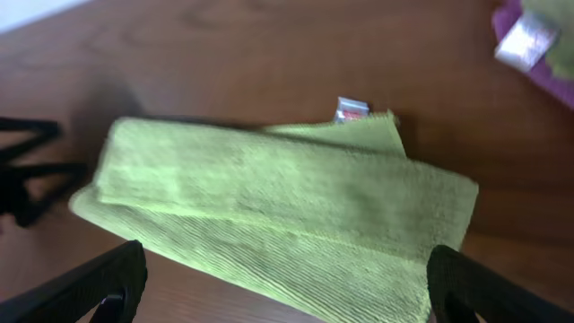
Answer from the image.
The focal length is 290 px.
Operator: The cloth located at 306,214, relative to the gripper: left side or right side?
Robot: right
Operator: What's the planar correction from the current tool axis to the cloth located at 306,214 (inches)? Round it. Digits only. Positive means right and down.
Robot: (1, 2)
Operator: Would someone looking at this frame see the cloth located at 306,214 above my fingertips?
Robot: yes
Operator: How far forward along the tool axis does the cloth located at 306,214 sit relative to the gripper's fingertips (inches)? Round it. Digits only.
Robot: 4
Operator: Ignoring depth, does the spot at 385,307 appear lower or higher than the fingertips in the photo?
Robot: lower
